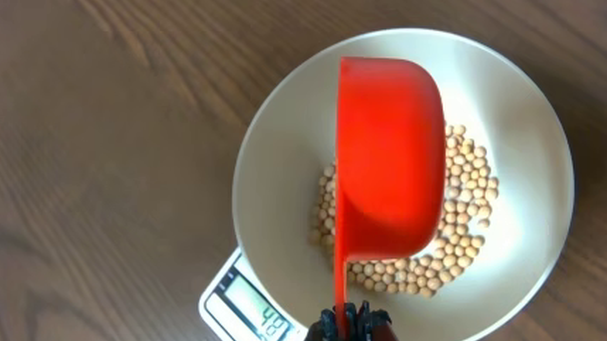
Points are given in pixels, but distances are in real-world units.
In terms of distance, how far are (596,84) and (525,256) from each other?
164 millimetres

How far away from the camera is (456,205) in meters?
0.27

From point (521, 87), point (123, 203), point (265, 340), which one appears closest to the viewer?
point (521, 87)

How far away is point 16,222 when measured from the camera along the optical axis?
1.405 feet

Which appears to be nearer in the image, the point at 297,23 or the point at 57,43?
the point at 297,23

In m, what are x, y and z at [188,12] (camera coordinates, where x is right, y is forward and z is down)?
(-0.105, 0.439, -0.146)

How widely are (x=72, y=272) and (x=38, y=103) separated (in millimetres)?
176

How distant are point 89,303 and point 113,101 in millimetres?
180

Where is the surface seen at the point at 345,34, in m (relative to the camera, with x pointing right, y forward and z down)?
(0.035, 0.379, -0.111)

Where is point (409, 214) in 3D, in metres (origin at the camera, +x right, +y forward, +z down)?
(0.025, 0.107, 0.010)

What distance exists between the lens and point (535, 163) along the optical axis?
22.5 cm

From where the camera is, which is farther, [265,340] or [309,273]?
[265,340]

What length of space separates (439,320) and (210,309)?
0.555 ft

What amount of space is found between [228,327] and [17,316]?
0.670 ft

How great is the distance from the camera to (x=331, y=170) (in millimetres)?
298

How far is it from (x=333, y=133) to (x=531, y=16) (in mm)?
179

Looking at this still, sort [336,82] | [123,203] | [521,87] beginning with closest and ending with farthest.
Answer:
1. [521,87]
2. [336,82]
3. [123,203]

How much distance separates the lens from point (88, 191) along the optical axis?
1.354 ft

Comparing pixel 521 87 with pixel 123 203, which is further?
pixel 123 203

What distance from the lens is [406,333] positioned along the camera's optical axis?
22.5 cm

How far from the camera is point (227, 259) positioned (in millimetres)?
352

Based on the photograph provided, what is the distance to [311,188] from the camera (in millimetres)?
299

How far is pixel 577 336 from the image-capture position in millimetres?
263
